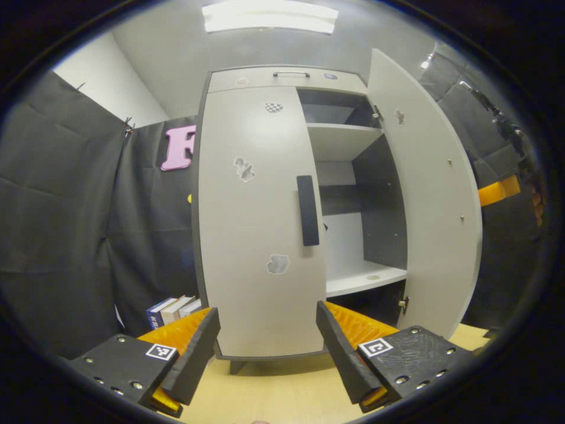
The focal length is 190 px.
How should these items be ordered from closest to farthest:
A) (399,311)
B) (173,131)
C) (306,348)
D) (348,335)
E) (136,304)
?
(348,335), (306,348), (399,311), (136,304), (173,131)

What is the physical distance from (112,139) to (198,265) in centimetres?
115.0

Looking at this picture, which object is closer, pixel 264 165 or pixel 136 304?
pixel 264 165

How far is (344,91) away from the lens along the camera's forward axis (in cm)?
47.9

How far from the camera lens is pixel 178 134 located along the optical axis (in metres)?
0.950

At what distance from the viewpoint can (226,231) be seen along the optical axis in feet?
1.255

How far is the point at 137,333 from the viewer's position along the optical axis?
649 mm

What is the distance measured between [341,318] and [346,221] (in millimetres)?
665

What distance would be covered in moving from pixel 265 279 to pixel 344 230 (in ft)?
1.529

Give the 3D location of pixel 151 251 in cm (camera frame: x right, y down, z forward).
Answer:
(-68.5, 23.6, 79.9)

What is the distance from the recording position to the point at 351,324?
10.0 cm

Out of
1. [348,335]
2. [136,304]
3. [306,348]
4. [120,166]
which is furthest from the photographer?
[120,166]

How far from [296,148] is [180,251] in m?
0.808

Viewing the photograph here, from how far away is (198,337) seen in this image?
3.27 inches

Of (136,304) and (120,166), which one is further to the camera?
(120,166)

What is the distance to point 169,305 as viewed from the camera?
1.464ft

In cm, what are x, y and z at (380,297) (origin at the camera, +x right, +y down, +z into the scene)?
(36.3, 34.1, 55.0)

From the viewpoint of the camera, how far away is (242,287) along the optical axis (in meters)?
0.371

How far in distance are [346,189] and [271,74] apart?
57.4 centimetres

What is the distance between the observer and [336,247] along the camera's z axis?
0.726 metres

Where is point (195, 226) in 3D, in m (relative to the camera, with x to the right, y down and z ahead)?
(-0.189, 0.036, 0.378)

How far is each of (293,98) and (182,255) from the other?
92.2 centimetres

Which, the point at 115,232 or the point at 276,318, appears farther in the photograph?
the point at 115,232
